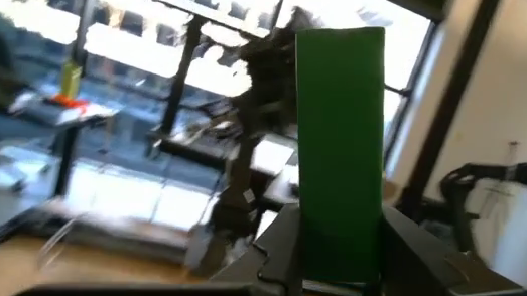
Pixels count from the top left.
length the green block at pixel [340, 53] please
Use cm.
7.2 cm
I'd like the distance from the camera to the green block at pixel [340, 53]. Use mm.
90 mm
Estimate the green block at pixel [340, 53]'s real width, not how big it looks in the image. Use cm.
2.4 cm
